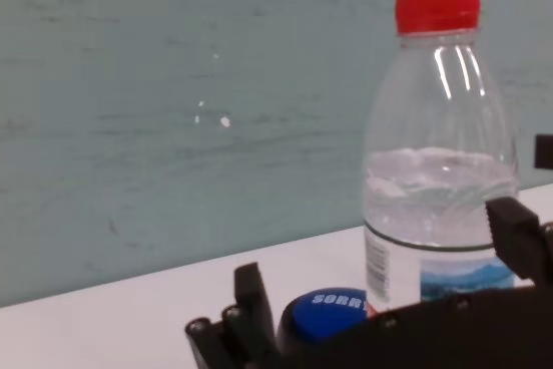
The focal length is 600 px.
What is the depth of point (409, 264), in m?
0.243
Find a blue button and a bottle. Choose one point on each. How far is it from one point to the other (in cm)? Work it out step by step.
Blue button: at (325, 313), depth ~ 36.2 cm
Bottle: at (440, 140), depth ~ 24.0 cm
Difference in the image plane ~ 10.7 cm
Depth difference = 36.2 - 24.0 = 12.2 cm
Total distance = sqrt(difference in the image plane**2 + depth difference**2) = sqrt(10.7**2 + 12.2**2) = 16.2 cm
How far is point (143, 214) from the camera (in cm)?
51.0
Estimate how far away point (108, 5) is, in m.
0.465
